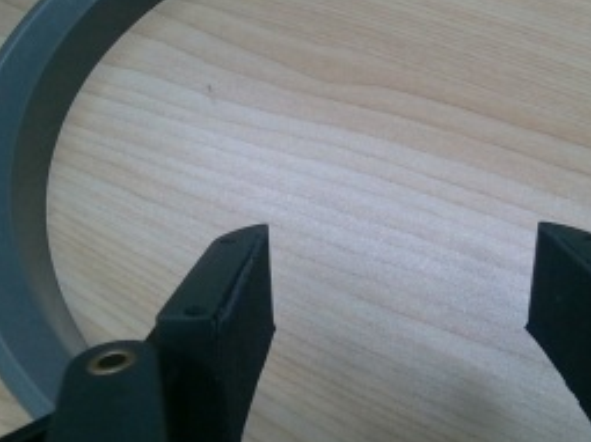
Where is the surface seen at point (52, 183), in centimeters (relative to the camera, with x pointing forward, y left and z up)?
(17.0, 7.6, 1.2)

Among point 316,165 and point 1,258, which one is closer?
point 1,258

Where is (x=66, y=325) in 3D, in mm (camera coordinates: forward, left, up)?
(134, 57, -26)

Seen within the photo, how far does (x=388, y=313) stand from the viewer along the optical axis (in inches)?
5.15

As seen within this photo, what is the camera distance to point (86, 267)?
0.497 feet

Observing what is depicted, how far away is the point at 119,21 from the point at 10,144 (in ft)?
0.24

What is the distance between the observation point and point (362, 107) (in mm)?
170

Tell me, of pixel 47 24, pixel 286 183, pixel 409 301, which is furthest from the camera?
pixel 47 24

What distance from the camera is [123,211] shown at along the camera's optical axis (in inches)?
6.30

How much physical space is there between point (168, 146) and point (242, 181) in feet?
0.10

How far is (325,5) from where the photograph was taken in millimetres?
201

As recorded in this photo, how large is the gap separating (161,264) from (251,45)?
0.09m

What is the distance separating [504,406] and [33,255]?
128 mm

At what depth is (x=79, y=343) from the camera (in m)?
0.13

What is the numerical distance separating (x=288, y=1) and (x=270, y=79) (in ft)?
0.15

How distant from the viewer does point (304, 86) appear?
17.8 centimetres

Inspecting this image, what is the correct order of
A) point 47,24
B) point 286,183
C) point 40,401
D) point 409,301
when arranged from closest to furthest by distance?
point 40,401
point 409,301
point 286,183
point 47,24

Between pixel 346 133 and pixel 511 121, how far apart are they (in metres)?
0.05

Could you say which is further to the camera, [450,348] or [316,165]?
[316,165]

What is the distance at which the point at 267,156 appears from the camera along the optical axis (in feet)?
0.54

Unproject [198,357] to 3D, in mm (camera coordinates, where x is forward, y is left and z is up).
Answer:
(70, 13, -18)

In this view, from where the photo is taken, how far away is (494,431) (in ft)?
0.37
